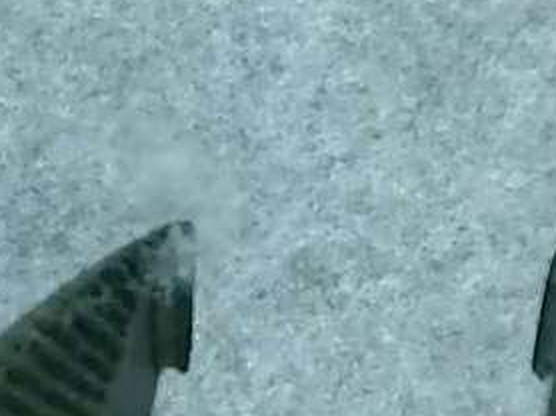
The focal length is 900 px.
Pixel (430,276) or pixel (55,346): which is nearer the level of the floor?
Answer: Pixel (430,276)
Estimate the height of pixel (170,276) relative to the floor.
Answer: 0.048m
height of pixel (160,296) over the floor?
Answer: 0.049m
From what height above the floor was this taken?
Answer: 0.160m
